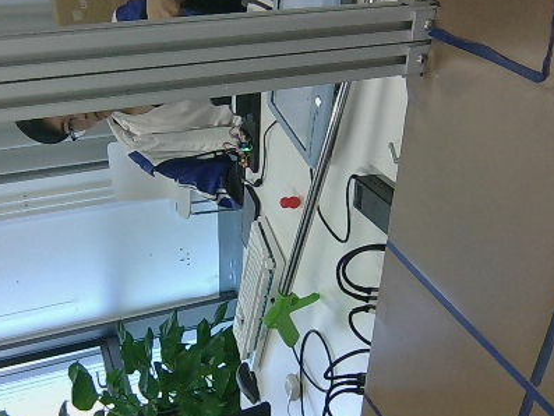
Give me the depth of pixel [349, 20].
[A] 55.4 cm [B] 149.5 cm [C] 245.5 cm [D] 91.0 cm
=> [A]
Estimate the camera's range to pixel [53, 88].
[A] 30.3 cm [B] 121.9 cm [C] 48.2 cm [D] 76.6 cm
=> [C]
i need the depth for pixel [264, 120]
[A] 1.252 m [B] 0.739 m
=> [A]
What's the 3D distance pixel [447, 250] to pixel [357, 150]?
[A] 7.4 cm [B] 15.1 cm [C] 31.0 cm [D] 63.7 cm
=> [C]
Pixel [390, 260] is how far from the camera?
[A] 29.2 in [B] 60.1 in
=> [A]
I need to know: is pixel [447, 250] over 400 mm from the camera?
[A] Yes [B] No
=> [A]
